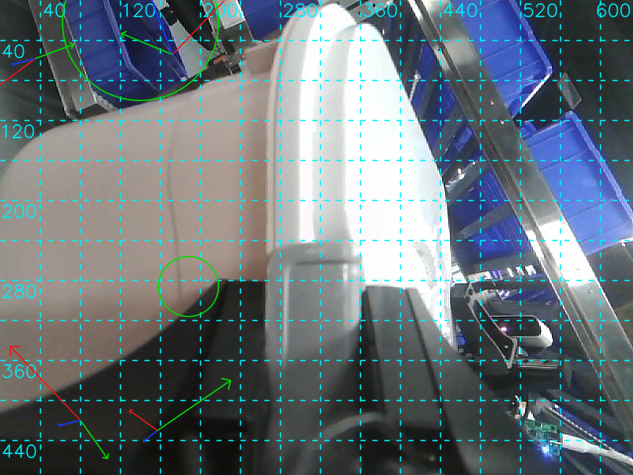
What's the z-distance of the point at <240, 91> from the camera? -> 14.8 cm.
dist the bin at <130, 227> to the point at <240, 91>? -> 5.2 cm.
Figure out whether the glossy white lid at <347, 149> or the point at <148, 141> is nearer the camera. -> The glossy white lid at <347, 149>.
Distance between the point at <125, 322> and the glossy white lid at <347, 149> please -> 7.5 cm.
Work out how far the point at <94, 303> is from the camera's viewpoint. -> 13.7 cm.
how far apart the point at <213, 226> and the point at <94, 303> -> 4.6 cm.
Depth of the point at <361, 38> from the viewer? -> 14.1 cm.
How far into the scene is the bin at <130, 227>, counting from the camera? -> 14.1 cm.
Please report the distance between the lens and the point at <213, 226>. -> 12.1 cm.
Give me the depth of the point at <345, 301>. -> 9.4 cm.
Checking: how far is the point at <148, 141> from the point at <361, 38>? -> 7.0 cm.
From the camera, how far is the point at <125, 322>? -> 13.1 cm.
